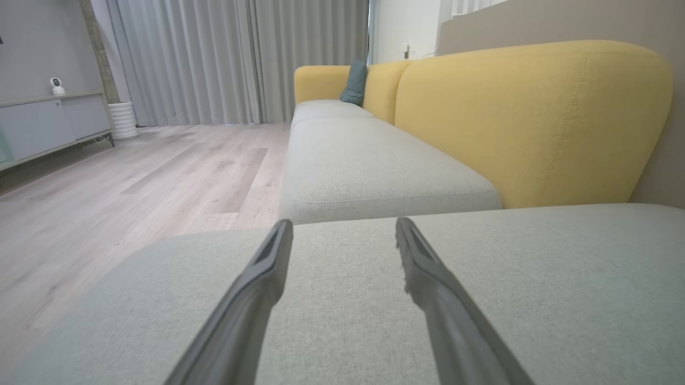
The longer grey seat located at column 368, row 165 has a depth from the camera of 70.9 cm.
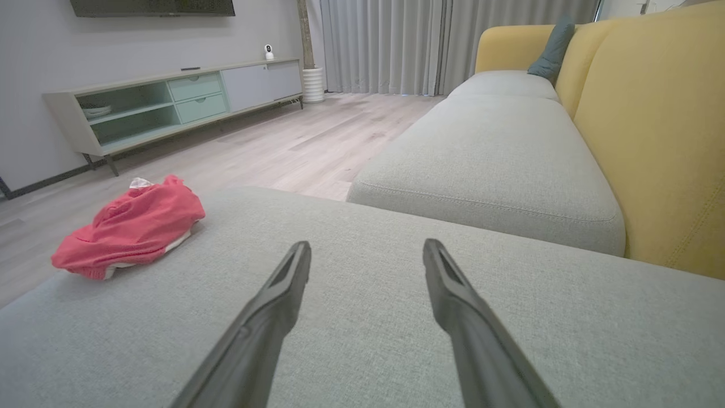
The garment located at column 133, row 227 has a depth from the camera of 35.6 cm.
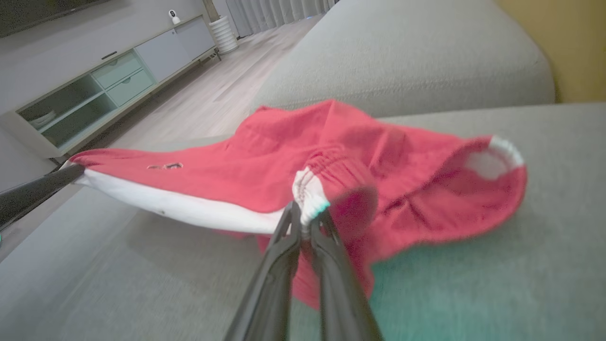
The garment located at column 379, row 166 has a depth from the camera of 15.4 cm.
